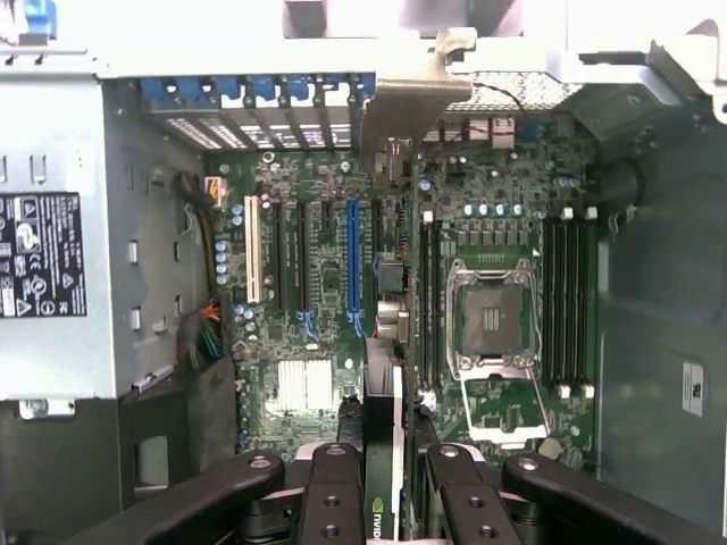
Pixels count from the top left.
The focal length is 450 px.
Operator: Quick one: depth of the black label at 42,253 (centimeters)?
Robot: 22.7 centimeters.
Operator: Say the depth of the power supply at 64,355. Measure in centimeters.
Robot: 23.0 centimeters.
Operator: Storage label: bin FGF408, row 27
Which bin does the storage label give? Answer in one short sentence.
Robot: The label gives bin FGF408.
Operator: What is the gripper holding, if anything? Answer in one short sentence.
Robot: The gripper is holding an NVIDIA graphics card.
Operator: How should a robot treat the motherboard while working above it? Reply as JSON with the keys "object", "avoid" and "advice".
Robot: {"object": "motherboard", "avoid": "knocking or scraping its components", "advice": "move slowly, guard against static and use only light force"}
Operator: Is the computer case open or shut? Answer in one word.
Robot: Open
